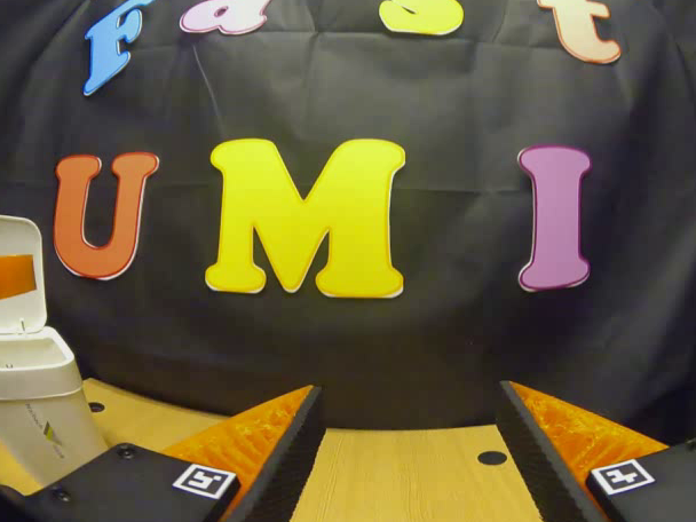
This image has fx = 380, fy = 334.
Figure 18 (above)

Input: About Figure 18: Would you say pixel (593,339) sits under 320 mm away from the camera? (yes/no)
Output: no
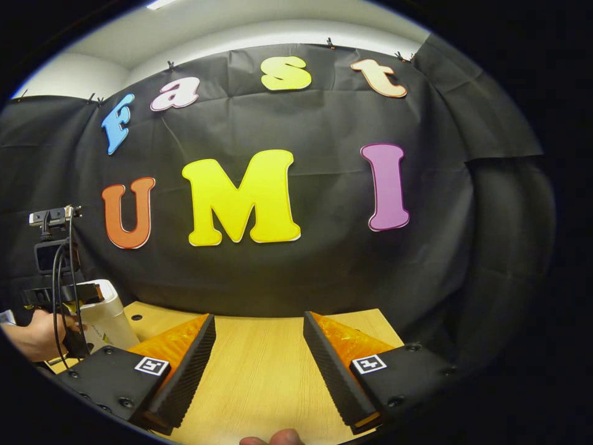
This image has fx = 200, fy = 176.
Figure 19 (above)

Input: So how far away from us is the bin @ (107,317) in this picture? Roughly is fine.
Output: Roughly 249 mm.
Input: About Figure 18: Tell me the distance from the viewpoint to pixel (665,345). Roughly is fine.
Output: I'd say 606 mm.
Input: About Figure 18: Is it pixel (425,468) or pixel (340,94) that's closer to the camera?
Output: It's pixel (425,468).
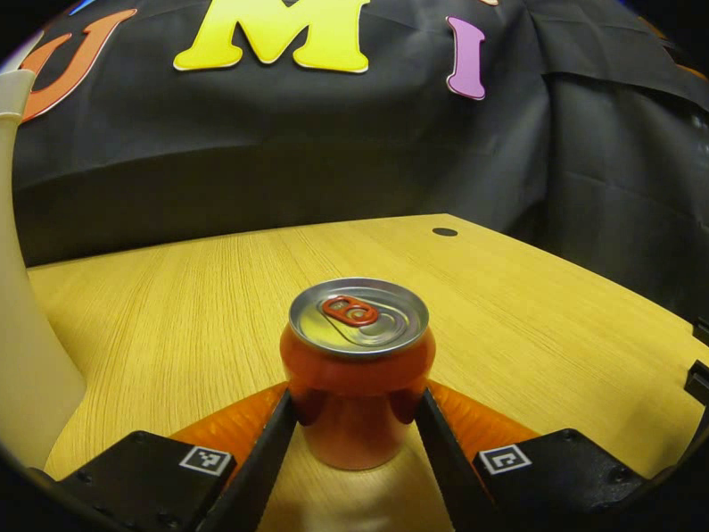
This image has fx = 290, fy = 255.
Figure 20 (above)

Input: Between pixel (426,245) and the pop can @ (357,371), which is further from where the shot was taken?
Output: Looks like pixel (426,245).
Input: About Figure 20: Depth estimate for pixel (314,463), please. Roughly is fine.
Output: The depth is 119 mm.
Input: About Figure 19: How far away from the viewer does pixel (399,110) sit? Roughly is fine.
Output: Its depth is about 614 mm.
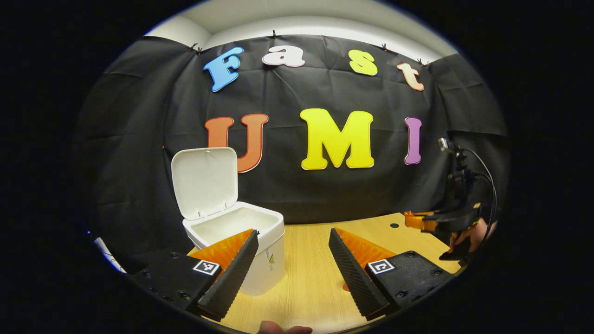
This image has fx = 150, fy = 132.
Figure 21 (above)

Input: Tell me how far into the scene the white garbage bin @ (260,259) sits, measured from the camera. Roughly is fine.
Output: About 246 mm from the camera.
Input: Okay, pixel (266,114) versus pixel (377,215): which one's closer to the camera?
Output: Pixel (266,114) is in front.
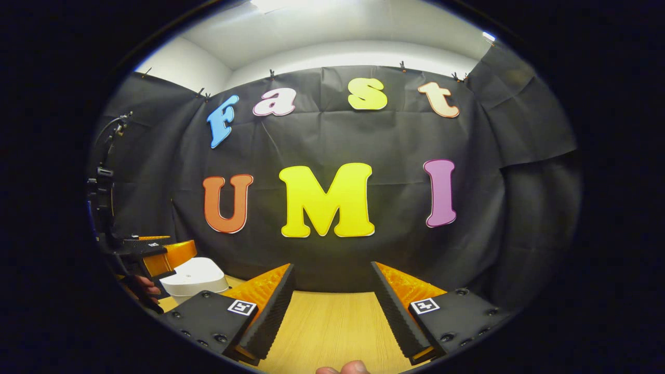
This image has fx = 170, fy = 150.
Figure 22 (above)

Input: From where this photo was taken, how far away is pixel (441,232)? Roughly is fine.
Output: Depth: 600 mm.
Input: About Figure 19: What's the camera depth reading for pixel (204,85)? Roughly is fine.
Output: Roughly 576 mm from the viewpoint.
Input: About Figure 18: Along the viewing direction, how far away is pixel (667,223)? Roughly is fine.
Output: It's roughly 603 mm from the lens.
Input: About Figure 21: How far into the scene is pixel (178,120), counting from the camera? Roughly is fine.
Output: I'd say 548 mm.
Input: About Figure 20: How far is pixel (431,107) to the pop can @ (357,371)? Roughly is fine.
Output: About 602 mm.
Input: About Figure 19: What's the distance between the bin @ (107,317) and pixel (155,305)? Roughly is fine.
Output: Around 457 mm.
